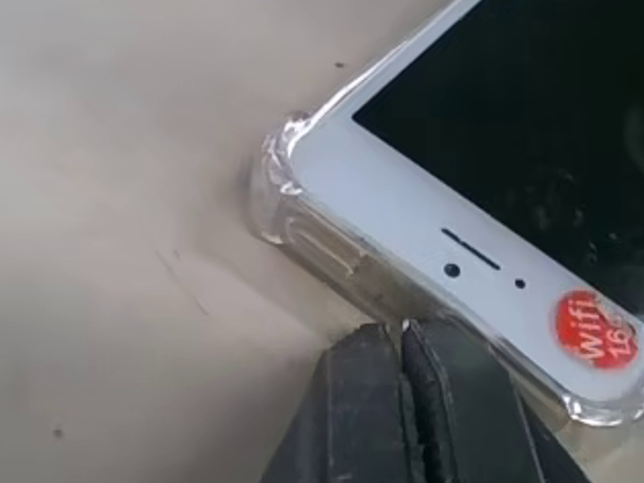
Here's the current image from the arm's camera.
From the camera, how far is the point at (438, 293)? I'd say 4.0 in.
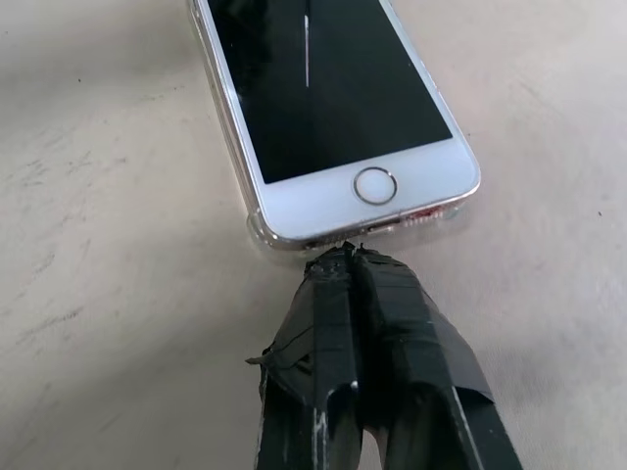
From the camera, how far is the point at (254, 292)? I'd say 3.9 in.
